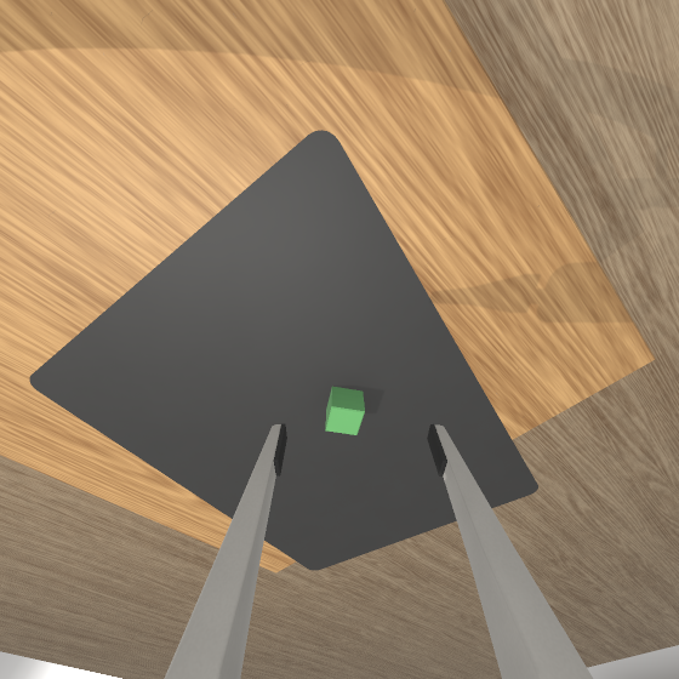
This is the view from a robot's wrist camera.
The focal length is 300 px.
1. camera to the block near [344, 411] distance pls
No need to be exact.
It's 299 mm away.
2. camera to the surface at [303, 406] distance pls
No need to be exact.
It's 341 mm away.
3. camera to the surface at [6, 0] distance pls
No need to be exact.
It's 181 mm away.
4. camera to the surface at [39, 523] distance pls
No need to be exact.
It's 1649 mm away.
